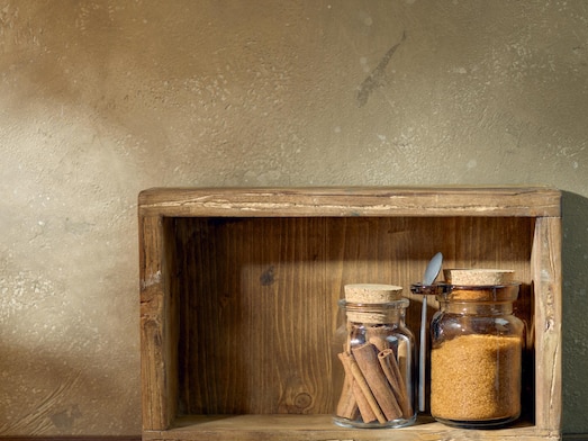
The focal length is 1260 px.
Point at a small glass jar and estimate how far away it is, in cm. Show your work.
Location: (477, 350)
Edge pixels: (473, 426), (479, 270)
Size in the image = √((479 − 473)² + (426 − 270)²) = 156 px
Actual size ≈ 10.9 cm
Depth = focal length × actual size ÷ size in the image = 1260 × 10.9 ÷ 156 = 88.0 cm
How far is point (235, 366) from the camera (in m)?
0.928
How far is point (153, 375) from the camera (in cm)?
86.9
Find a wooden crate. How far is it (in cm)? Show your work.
Location: (288, 315)
Edge pixels: (143, 332), (561, 281)
Size in the image = √((561 − 143)² + (332 − 281)²) = 421 px
Actual size ≈ 30.8 cm
Depth = focal length × actual size ÷ size in the image = 1260 × 30.8 ÷ 421 = 92.2 cm
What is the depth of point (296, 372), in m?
0.929
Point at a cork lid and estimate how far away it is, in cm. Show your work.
Location: (478, 276)
Edge pixels: (444, 275), (513, 277)
Size in the image = √((513 − 444)² + (277 − 275)²) = 69 px
Actual size ≈ 4.8 cm
Depth = focal length × actual size ÷ size in the image = 1260 × 4.8 ÷ 69 = 87.7 cm
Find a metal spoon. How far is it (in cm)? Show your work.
Location: (426, 280)
Edge pixels: (418, 408), (435, 253)
Size in the image = √((435 − 418)² + (408 − 253)²) = 156 px
Actual size ≈ 11.0 cm
Depth = focal length × actual size ÷ size in the image = 1260 × 11.0 ÷ 156 = 88.8 cm
